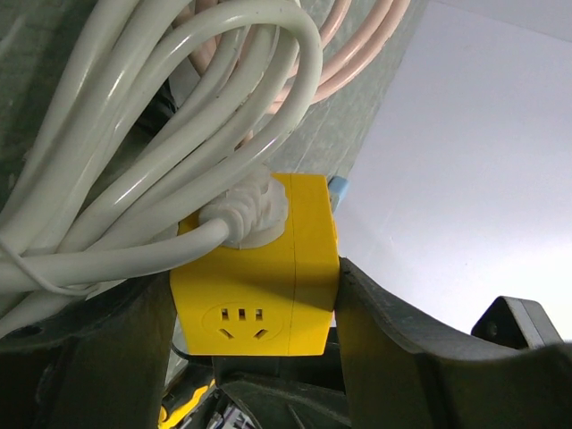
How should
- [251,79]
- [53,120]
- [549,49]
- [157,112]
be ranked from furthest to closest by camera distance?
[549,49]
[157,112]
[251,79]
[53,120]

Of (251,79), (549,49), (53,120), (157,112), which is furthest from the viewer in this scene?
(549,49)

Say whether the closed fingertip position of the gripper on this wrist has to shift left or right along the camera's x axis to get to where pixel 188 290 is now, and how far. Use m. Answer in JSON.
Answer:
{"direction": "left", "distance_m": 0.020}

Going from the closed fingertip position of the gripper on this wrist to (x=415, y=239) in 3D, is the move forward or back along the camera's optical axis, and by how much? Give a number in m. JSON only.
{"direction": "forward", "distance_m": 0.651}

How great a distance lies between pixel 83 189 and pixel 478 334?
24.1cm

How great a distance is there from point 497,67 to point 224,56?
79.2 cm

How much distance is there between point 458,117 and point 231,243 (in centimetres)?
76.3

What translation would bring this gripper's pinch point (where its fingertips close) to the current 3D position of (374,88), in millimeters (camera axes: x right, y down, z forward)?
(149, -216, 460)

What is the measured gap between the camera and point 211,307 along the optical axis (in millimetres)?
92

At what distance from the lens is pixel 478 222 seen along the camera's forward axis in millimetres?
763

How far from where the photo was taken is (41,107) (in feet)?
0.348

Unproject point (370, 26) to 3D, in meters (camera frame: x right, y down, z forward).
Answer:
(0.036, -0.081, 0.167)

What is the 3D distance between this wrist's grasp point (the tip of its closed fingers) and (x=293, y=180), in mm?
34

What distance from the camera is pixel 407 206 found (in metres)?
0.800

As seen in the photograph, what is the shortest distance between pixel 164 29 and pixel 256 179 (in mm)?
49

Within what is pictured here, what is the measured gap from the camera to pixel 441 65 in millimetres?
767

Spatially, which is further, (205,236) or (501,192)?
(501,192)

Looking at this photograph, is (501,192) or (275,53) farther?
(501,192)

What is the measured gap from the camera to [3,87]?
0.094 m

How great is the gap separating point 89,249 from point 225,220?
36 millimetres

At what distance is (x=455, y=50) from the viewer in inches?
29.87

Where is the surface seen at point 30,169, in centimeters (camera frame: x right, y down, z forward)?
(-5.9, -1.0, 8.6)

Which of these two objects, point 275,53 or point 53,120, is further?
point 275,53

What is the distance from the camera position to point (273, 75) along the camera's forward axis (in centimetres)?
11.5

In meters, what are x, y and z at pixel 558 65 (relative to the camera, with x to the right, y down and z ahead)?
(0.495, -0.271, 0.711)

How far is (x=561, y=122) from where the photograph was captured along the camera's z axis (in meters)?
0.714
